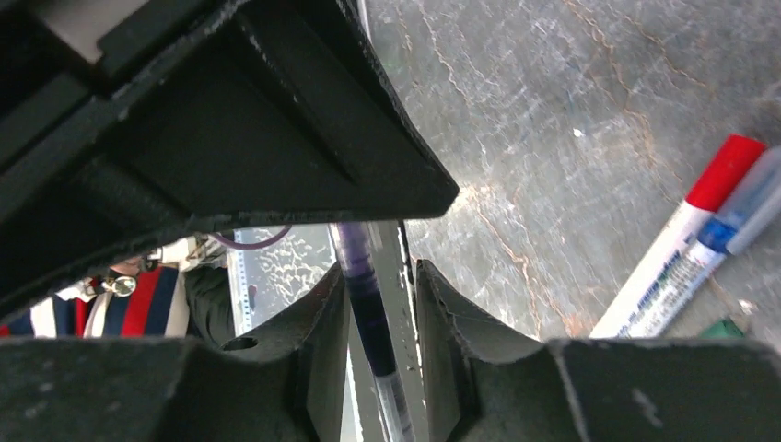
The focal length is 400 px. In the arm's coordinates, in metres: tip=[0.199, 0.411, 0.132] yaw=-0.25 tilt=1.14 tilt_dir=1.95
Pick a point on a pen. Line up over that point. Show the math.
Pen: at (741, 149)
Spot straight below the gripper: (556, 243)
Offset right in the image ≈ 0.082 m
Offset up in the image ≈ 0.045 m
Image right, in the arm's axes = (cos(yaw), sin(yaw)) = (cos(-0.25), sin(-0.25)) = (0.969, -0.247)
Image up, in the arm's axes = (-sin(yaw), cos(yaw)) = (0.247, 0.969)
Move = offset right * image right + offset up * image up = 0.082 * (0.969, -0.247) + 0.045 * (0.247, 0.969) = (0.091, 0.023) m
Goal = tip + move = (0.199, 0.411) + (0.091, 0.023) = (0.290, 0.434) m
Length of the move = sqrt(0.091^2 + 0.023^2) = 0.094 m
Lined up to begin with (within 0.02 m)? 0.094 >= 0.02, so no
